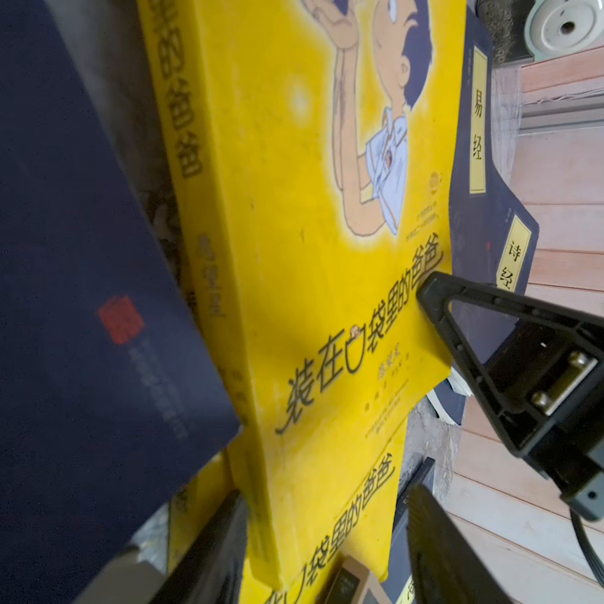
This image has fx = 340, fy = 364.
Which image half, left or right, should the arm drop a lid in so it is on the other side from the navy book near 43,407? Return JSON. -> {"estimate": "right"}
Suppose a cable pulls the yellow book near 308,95 and the navy book near 43,407 toward the lens at the same speed. Does the yellow book near 308,95 arrive first? Return JSON. -> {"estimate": "no"}
Rebuilding this photo as paper cutout layers, should the navy book near 43,407 be placed in front of the yellow book near 308,95? Return JSON. -> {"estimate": "yes"}
If the yellow book near 308,95 drifted to the right in the image, would it gain clearance from the navy book near 43,407? Return JSON. -> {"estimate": "yes"}
